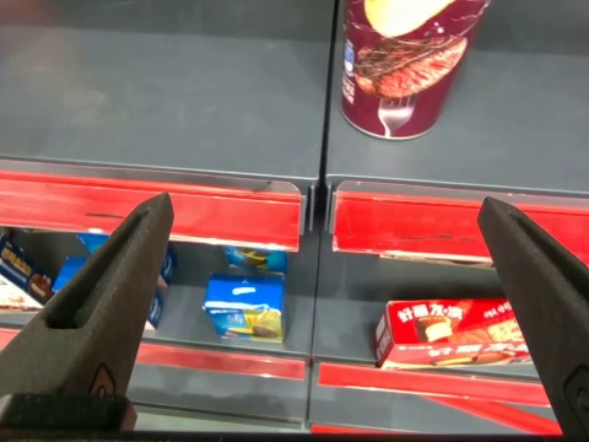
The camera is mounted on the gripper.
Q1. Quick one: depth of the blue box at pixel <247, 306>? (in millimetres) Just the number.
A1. 480

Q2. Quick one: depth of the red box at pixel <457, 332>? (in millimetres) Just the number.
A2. 471

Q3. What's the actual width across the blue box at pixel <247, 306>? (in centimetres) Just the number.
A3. 9.7

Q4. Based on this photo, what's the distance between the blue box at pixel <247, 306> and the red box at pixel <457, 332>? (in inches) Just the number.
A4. 9.9

